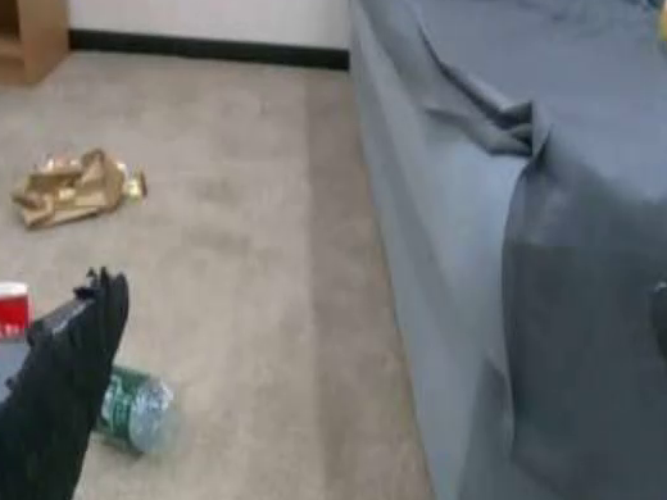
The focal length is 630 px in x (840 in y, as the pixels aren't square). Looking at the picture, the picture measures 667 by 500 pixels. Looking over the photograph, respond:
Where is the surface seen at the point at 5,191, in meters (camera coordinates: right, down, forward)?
(-0.576, -0.076, 1.101)

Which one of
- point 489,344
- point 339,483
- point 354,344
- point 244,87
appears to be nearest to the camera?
point 489,344

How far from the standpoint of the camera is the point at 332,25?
1862mm

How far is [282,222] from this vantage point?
3.587ft

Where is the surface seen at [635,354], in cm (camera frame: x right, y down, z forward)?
(20.2, 5.3, 41.3)

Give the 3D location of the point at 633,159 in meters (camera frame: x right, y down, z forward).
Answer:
(0.202, -0.045, 0.423)

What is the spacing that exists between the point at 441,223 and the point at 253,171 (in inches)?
29.94

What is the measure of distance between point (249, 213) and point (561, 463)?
29.53 inches

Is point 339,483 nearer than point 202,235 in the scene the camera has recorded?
Yes

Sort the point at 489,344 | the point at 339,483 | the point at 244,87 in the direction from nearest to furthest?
the point at 489,344
the point at 339,483
the point at 244,87

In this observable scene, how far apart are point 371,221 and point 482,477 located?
0.633 m

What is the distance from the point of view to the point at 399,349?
2.721ft

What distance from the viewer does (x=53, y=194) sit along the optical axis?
1.015m

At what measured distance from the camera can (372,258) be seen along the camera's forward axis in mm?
1020

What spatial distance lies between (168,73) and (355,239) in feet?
2.961

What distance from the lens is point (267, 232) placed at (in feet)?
3.461

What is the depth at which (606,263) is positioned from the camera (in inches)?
15.66

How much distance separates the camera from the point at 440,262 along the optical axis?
557 millimetres

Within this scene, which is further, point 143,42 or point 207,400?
point 143,42

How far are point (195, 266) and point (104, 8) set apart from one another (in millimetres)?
1095

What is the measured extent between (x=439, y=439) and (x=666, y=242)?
0.274 metres

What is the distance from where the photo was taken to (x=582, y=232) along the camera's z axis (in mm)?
397

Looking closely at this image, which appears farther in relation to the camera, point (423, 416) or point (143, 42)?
point (143, 42)
